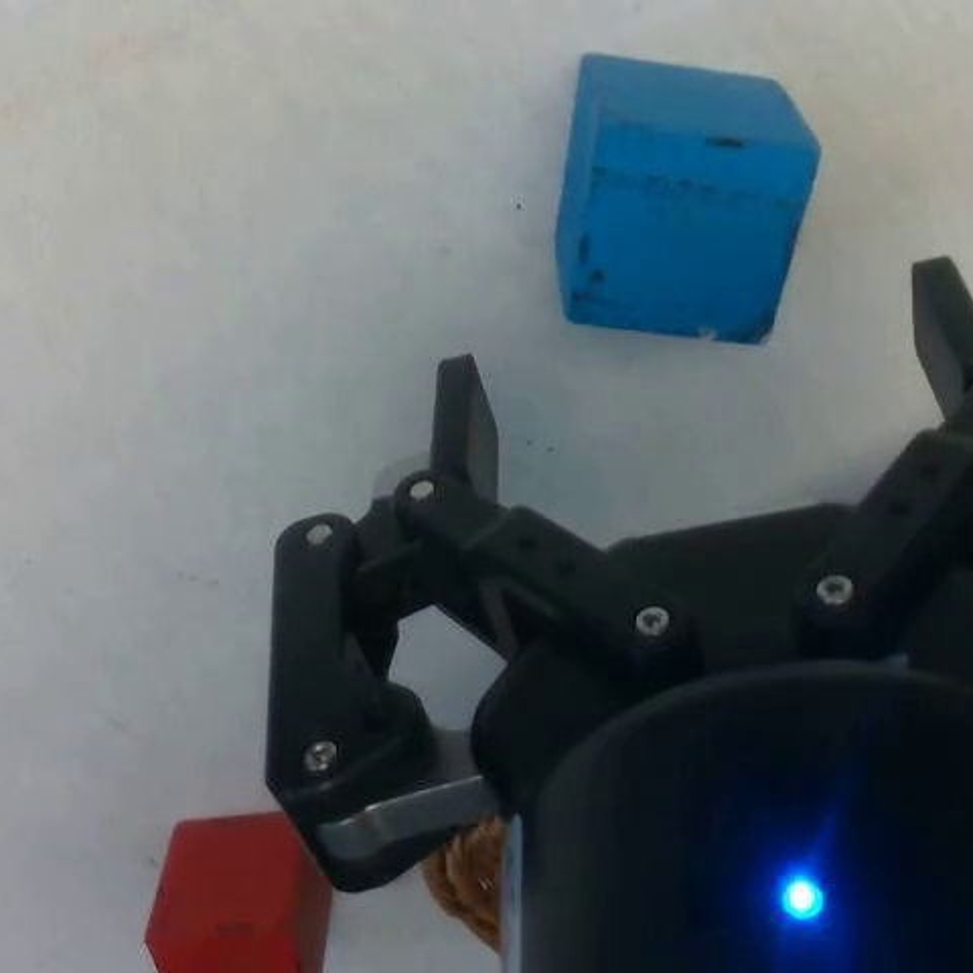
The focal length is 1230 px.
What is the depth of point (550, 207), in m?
0.324
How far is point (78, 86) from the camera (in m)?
0.303
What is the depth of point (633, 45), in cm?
30.2
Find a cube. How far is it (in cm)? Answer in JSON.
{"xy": [684, 197], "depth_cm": 27.1}
